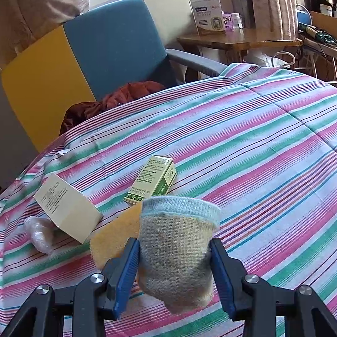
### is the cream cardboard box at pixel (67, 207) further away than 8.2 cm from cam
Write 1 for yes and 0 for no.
1

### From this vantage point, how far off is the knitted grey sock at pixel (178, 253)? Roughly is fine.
10 cm

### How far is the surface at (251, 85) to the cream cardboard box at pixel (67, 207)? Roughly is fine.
43 cm

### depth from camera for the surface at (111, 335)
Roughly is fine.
13 cm

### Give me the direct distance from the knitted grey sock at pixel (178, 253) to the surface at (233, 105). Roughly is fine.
31 cm

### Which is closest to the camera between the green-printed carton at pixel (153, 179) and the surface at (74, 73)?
The green-printed carton at pixel (153, 179)

